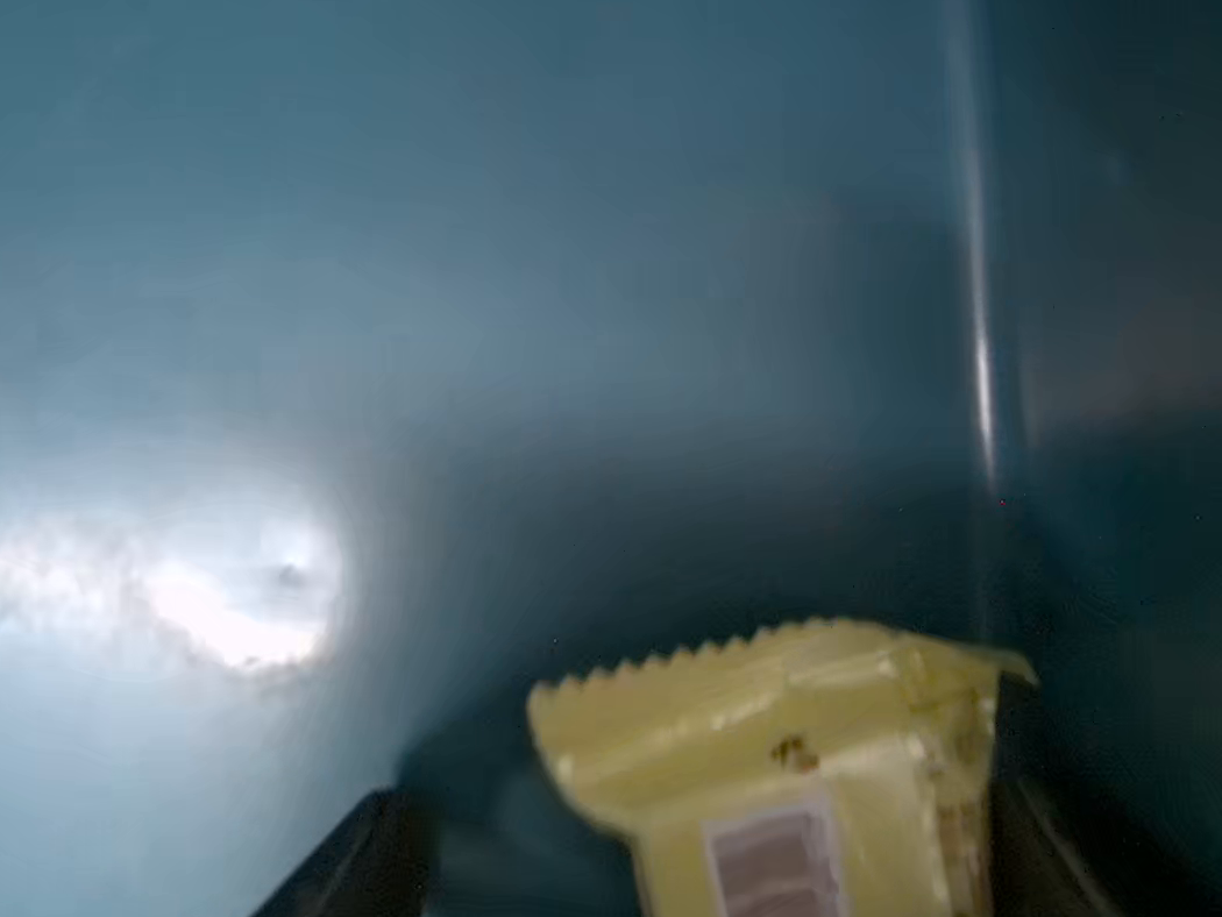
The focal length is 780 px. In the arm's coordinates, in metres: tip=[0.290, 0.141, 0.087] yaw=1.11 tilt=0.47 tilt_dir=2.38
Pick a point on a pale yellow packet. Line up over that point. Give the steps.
Pale yellow packet: at (787, 761)
Spot straight below the gripper: (715, 824)
Error right in the picture ≈ 0.005 m
Error up in the picture ≈ 0.014 m
Picture right, in the arm's axes = (cos(yaw), sin(yaw)) = (cos(1.11), sin(1.11)) = (0.445, 0.896)
Picture up, in the arm's axes = (-sin(yaw), cos(yaw)) = (-0.896, 0.445)
Move = error right × picture right + error up × picture up = 0.005 × (0.445, 0.896) + 0.014 × (-0.896, 0.445) = (-0.010, 0.011) m
New position = tip + move = (0.290, 0.141) + (-0.010, 0.011) = (0.280, 0.152) m
Length of the move = √((-0.010)² + 0.011²) = 0.015 m
Lined up before moving (within 0.02 m)? 0.015 < 0.02, so yes
